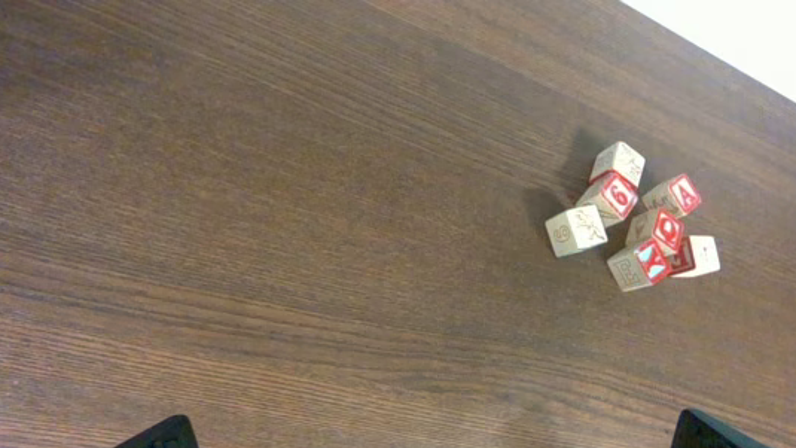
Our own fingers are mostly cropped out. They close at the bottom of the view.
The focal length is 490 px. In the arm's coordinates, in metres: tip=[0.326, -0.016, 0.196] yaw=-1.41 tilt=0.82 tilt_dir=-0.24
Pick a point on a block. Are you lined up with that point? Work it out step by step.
Block: pixel (575, 228)
Spot straight below the gripper: (296, 418)
Gap right in the image ≈ 0.188 m
Gap up in the image ≈ 0.139 m
Image right, in the arm's axes = (cos(yaw), sin(yaw)) = (cos(-1.41), sin(-1.41)) = (0.160, -0.987)
Image up, in the arm's axes = (-sin(yaw), cos(yaw)) = (0.987, 0.160)
Move = gap right × image right + gap up × image up = 0.188 × (0.160, -0.987) + 0.139 × (0.987, 0.160) = (0.167, -0.163) m
New position = tip + move = (0.326, -0.016) + (0.167, -0.163) = (0.493, -0.179) m
Distance to move = √(0.167² + (-0.163)²) = 0.233 m
Lined up (within 0.02 m)? 0.233 ≥ 0.02, so no
